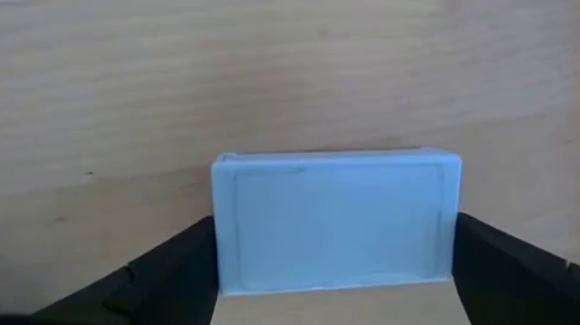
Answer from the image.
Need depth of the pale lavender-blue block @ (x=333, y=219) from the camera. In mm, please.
97
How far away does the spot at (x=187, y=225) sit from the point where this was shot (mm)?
109
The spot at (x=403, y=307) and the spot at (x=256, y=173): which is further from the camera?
spot at (x=403, y=307)
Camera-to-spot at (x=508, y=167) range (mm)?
114
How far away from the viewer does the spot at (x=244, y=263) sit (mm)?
98
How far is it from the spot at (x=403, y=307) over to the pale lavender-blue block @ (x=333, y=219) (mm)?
44
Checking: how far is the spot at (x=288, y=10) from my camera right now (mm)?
102
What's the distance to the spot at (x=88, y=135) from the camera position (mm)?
103
